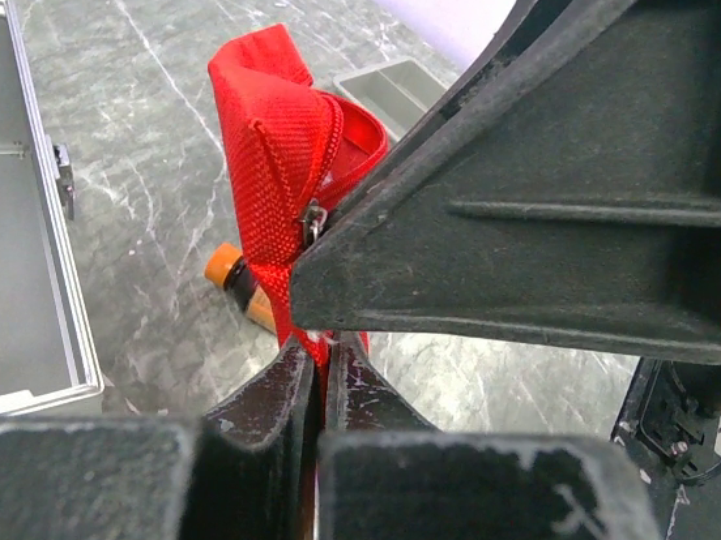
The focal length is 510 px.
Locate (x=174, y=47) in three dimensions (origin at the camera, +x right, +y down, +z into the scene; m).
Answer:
(-0.186, -0.223, 0.508)

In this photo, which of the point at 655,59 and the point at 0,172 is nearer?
the point at 655,59

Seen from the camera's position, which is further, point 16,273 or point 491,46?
point 16,273

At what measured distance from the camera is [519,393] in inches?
16.29

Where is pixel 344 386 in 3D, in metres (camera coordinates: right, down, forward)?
(-0.003, 0.022, 0.095)

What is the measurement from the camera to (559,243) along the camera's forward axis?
0.292ft

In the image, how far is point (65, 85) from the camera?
426 millimetres

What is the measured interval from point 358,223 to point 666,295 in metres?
0.057

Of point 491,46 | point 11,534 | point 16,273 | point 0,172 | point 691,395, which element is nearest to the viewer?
point 11,534

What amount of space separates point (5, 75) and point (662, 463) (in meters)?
0.563

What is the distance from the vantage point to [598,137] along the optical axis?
8.3cm

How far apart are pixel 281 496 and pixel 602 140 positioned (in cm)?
7.2

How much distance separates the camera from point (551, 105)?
8.2cm

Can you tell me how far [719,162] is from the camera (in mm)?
83

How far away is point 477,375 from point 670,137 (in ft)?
1.131

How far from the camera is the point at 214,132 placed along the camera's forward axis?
0.459 meters

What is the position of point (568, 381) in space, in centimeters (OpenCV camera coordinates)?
(18.0, 9.6, 44.2)

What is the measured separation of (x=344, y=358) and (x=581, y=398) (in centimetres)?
38.7

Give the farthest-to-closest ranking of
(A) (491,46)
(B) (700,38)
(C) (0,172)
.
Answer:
(C) (0,172)
(A) (491,46)
(B) (700,38)

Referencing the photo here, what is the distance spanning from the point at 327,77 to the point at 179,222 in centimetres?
27.9

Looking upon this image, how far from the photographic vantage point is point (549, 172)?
85mm

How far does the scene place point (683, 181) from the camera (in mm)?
85

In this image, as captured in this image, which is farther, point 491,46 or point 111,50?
point 111,50
